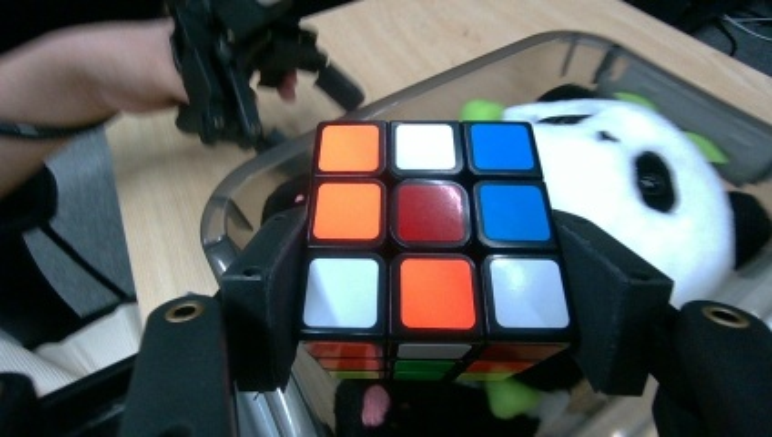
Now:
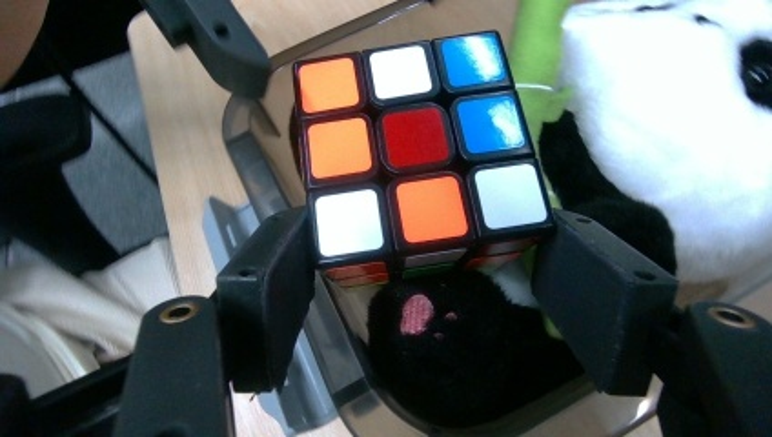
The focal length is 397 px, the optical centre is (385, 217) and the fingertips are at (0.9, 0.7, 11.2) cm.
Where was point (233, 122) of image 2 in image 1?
[211, 226]
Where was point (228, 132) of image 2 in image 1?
[206, 234]
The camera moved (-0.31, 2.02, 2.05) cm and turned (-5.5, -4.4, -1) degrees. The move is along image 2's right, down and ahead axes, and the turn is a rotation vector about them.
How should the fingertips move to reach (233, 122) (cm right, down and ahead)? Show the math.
Same point in image 1: (211, 226)
Lens distortion: small
Corrected for the turn = (211, 226) rotated by (5.5, 4.4, 1) degrees = (246, 185)
Disparity in y = 185 - 122 = 63 px
Pixels from centre = 185 - 217 = -32 px
Depth = (focal length · move down - pixels from centre · move ahead) / disparity = (397 · 2.02 - (-32) · 2.05) / 63 = (801.94 - (-65.6)) / 63 = 867.54 / 63 = 13.8 cm
Right of the camera = (x - centre x) · depth / focal length = (233 - 385) · 13.8 / 397 = -5.3 cm
Down from the camera = (y - centre y) · depth / focal length = (122 - 217) · 13.8 / 397 = -3.3 cm
From the fingertips = (right, down, depth) - fingertips = (-5.3, -3.3, 13.8) - (0.9, 0.7, 11.2) = (-6.2, -4.0, 2.6) cm
Between the fingers? no
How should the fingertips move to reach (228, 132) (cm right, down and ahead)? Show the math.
Same point in image 1: (206, 234)
Lens distortion: small
Corrected for the turn = (206, 234) rotated by (5.5, 4.4, 1) degrees = (241, 193)
Disparity in y = 193 - 132 = 61 px
Pixels from centre = 193 - 217 = -24 px
Depth = (focal length · move down - pixels from centre · move ahead) / disparity = (397 · 2.02 - (-24) · 2.05) / 61 = (801.94 - (-49.2)) / 61 = 851.14 / 61 = 14.0 cm
Right of the camera = (x - centre x) · depth / focal length = (228 - 385) · 14.0 / 397 = -5.5 cm
Down from the camera = (y - centre y) · depth / focal length = (132 - 217) · 14.0 / 397 = -3.0 cm
From the fingertips = (right, down, depth) - fingertips = (-5.5, -3.0, 14.0) - (0.9, 0.7, 11.2) = (-6.4, -3.7, 2.8) cm
Between the fingers? no
